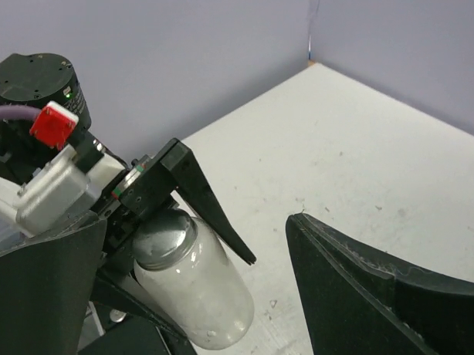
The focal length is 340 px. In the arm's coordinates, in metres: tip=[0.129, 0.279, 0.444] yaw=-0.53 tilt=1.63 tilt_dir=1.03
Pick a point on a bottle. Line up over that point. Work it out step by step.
Bottle: pixel (185, 272)
Where the gripper would land: below the image
Error right in the image ≈ -0.030 m
Error up in the image ≈ 0.026 m
Image right, in the arm's axes = (cos(yaw), sin(yaw)) = (cos(-0.53), sin(-0.53)) = (0.863, -0.506)
Image up, in the arm's axes = (-sin(yaw), cos(yaw)) = (0.506, 0.863)
Move = error right × image right + error up × image up = -0.030 × (0.863, -0.506) + 0.026 × (0.506, 0.863) = (-0.013, 0.038) m
New position = tip + move = (0.129, 0.279) + (-0.013, 0.038) = (0.116, 0.317) m
Distance to move = √((-0.013)² + 0.038²) = 0.040 m
Lined up to begin with (within 0.02 m)? 0.040 ≥ 0.02, so no
